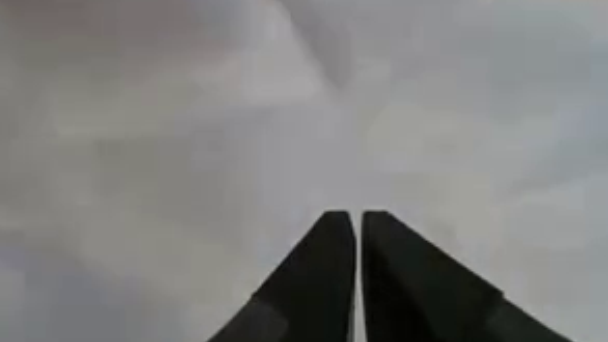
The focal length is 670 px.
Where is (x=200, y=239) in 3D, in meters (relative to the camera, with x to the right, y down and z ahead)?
(-0.030, 0.019, 0.193)

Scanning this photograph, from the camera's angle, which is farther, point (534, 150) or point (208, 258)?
point (534, 150)

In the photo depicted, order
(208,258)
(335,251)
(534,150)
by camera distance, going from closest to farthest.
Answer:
(335,251) < (208,258) < (534,150)

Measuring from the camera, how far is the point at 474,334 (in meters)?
0.067

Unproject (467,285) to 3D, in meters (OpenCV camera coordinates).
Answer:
(0.019, 0.013, 0.079)

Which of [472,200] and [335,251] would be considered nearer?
[335,251]

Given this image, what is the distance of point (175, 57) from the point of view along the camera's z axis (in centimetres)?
21.4

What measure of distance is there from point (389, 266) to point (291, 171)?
127 mm

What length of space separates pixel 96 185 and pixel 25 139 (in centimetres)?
2.4

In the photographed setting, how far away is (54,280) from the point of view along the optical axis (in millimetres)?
176

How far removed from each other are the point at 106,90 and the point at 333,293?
150 millimetres

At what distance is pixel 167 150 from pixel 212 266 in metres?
0.038

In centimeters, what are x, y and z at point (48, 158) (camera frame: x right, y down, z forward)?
(-7.3, -0.4, 19.1)

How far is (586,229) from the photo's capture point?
24.8cm

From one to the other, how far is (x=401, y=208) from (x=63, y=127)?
0.359 feet

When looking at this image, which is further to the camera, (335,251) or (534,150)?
(534,150)

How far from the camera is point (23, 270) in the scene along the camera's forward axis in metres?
0.175

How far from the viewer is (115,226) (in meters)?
0.188

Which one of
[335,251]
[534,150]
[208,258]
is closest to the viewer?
[335,251]

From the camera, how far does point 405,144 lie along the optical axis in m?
0.238

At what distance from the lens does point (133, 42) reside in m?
0.213

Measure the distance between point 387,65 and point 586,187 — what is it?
3.53 inches

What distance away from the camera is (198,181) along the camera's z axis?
199 millimetres
